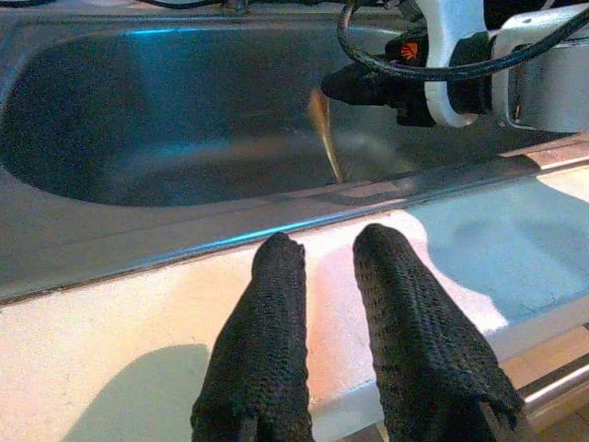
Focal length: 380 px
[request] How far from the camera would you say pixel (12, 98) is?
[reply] about 25.4 centimeters
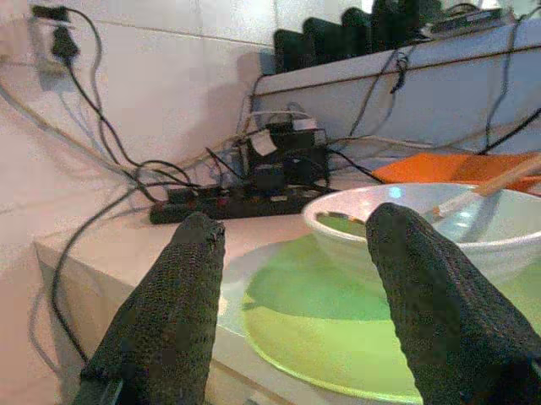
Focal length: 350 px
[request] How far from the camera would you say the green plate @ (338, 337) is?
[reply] about 21.4 centimeters
